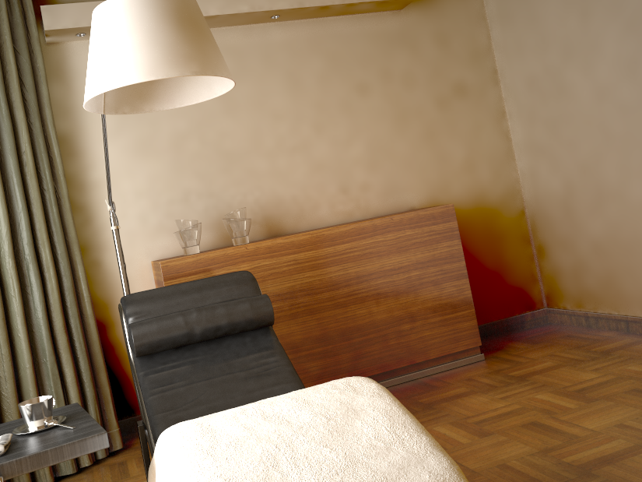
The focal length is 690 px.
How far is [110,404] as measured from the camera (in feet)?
11.3

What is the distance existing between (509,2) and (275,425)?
3.51 metres

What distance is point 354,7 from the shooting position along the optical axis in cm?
407

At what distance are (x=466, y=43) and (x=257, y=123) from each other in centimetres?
155

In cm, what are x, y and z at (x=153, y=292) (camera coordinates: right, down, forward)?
(-70, 21, 285)

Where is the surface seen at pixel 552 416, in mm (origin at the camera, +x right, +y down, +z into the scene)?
(934, 706, 2875)

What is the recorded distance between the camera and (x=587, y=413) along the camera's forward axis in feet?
9.35

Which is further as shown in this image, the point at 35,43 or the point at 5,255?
the point at 35,43

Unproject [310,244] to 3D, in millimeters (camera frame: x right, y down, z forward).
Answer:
(-54, 15, 3631)

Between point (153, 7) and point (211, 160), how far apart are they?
208 centimetres

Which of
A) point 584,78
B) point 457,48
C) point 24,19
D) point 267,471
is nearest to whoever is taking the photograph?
point 267,471

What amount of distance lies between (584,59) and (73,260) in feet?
9.73

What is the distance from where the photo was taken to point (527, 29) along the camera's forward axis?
166 inches

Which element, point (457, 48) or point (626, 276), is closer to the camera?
point (626, 276)

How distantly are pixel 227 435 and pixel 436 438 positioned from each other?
139cm

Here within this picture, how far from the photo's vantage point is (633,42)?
352 cm

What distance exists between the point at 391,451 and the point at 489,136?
328 centimetres

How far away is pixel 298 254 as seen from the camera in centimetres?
361

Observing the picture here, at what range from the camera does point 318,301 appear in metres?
3.64

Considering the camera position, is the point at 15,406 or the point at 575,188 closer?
the point at 15,406

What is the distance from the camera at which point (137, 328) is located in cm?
260

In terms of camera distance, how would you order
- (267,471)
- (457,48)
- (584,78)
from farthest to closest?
(457,48) > (584,78) > (267,471)

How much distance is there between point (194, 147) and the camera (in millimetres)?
3877
